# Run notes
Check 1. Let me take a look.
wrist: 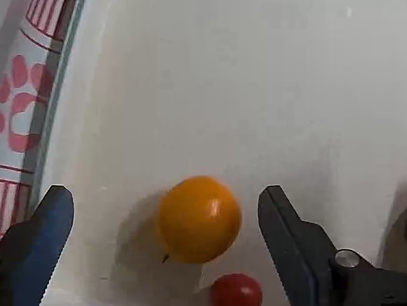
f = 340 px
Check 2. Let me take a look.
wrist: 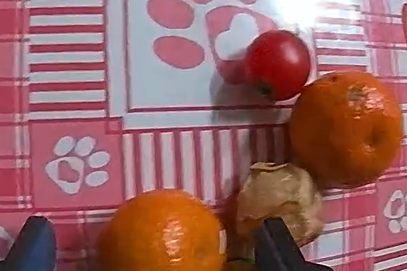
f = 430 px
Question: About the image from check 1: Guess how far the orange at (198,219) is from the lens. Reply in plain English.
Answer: Around 12.4 cm.

